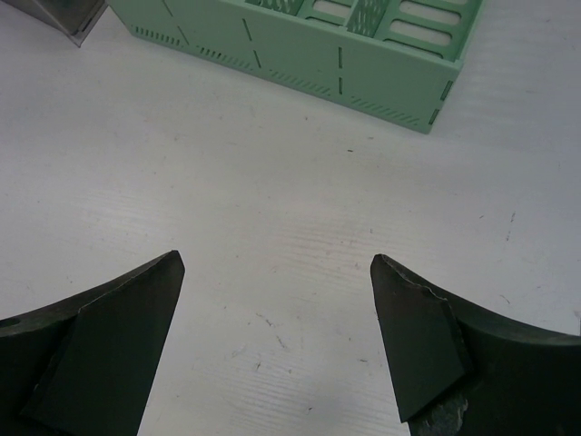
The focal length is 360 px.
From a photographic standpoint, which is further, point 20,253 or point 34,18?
point 34,18

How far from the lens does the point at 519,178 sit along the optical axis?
0.29 m

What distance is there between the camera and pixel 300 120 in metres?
0.33

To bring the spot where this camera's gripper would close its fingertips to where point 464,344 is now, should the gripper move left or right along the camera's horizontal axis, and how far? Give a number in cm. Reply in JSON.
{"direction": "right", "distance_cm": 4.3}

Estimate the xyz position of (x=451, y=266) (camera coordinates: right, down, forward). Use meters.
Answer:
(0.127, 0.034, 0.279)

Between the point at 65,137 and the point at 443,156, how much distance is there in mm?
365

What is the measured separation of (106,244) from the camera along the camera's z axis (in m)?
0.33

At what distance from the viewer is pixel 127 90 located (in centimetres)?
36.2

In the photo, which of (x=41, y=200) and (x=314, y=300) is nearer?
(x=314, y=300)

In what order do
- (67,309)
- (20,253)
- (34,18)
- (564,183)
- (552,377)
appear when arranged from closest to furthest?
(552,377), (67,309), (564,183), (20,253), (34,18)

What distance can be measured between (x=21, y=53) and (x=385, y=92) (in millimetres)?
403

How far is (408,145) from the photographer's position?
1.006ft

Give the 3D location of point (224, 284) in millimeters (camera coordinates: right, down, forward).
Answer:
(-56, 52, 302)

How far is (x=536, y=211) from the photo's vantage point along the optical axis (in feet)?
0.92

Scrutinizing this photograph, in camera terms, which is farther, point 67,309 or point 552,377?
point 67,309

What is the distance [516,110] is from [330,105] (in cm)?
15.8

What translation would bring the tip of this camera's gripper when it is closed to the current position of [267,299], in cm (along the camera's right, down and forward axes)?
(-1.3, 4.6, 14.4)

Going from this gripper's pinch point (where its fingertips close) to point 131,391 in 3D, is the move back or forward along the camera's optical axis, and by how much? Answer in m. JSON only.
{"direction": "back", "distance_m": 0.045}

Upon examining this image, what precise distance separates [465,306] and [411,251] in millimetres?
200

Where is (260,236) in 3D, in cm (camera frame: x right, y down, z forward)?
(-2.6, 1.1, 30.7)

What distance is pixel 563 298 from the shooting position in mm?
263

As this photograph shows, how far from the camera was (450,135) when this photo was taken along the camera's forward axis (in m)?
0.30

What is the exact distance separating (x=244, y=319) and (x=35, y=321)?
0.23 m

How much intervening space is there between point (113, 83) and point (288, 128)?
195mm

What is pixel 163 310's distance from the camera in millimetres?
131

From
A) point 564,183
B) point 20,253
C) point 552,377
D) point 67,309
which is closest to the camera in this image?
point 552,377

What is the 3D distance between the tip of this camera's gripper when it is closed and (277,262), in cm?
15.1
